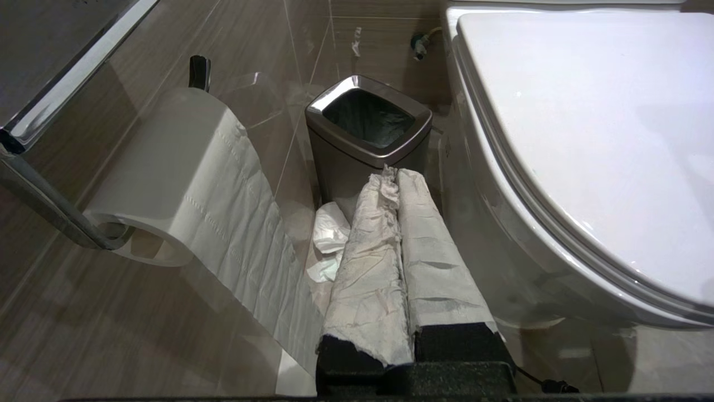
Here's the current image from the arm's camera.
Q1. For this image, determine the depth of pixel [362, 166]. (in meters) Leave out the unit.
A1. 0.687

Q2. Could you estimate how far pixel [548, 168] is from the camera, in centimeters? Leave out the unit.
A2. 40.6

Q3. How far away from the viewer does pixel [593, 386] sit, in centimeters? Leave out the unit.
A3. 65.5

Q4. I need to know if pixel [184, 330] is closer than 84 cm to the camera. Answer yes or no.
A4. yes

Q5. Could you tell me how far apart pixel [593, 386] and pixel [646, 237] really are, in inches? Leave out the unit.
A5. 17.8

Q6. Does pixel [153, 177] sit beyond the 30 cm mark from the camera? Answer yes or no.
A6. no

